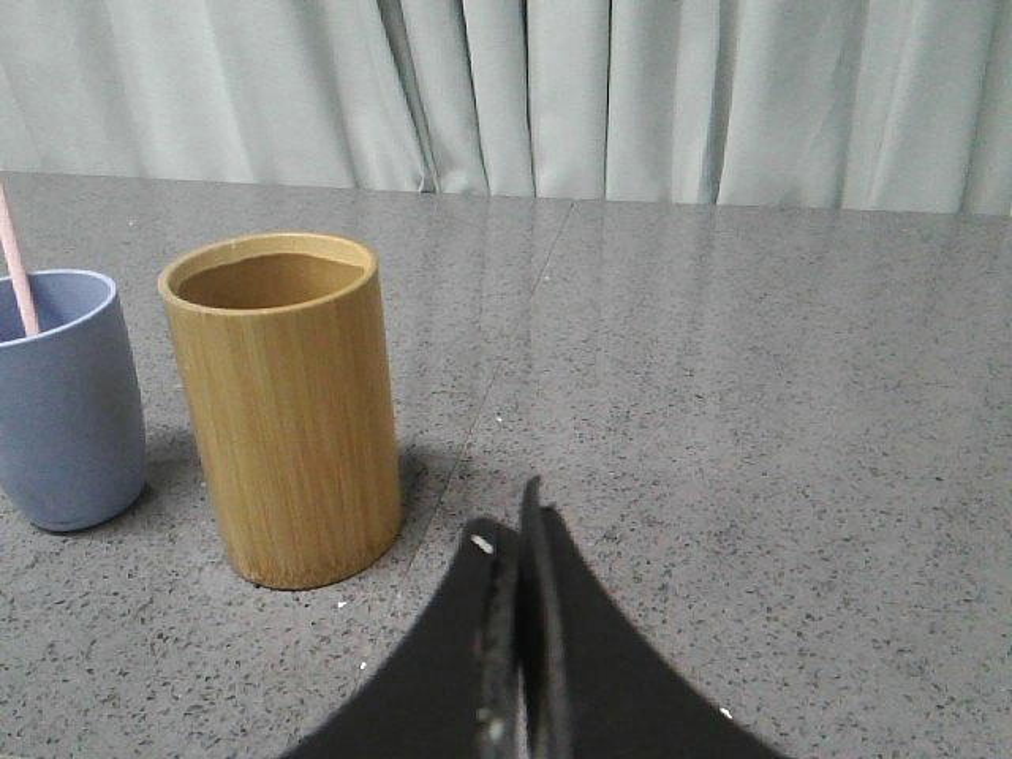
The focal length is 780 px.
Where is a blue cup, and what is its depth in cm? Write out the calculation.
Pixel: (71, 418)
Edge pixels: (72, 271), (72, 528)
Apparent span = 528 - 271 = 257 px
Physical span ≈ 11.9 cm
Depth = focal length * physical span / apparent span = 780 * 11.9 / 257 = 36.1 cm
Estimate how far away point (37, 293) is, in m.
0.368
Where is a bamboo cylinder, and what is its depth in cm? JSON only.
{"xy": [275, 315], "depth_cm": 27.1}
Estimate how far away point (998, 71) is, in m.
0.658
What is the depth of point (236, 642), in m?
0.308
